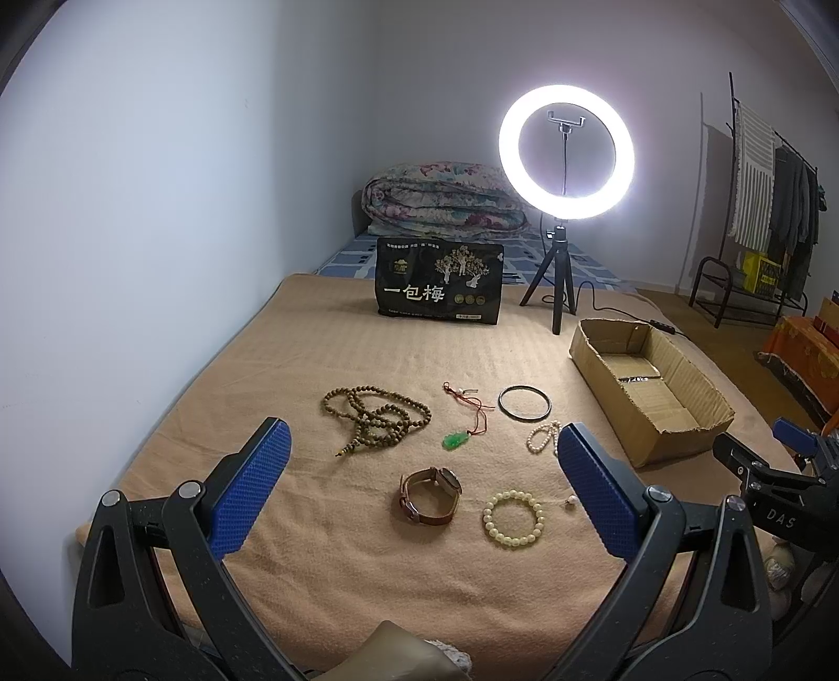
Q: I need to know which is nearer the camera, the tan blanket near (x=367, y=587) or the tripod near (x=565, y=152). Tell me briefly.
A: The tan blanket, I think.
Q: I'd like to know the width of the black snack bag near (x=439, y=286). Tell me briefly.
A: I'd say 150 millimeters.
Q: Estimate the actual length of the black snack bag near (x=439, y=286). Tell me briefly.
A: About 236 millimeters.
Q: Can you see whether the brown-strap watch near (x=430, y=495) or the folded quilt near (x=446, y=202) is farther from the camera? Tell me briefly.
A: The folded quilt, it's more distant.
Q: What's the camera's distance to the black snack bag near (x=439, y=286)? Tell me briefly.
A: About 591 millimeters from the camera.
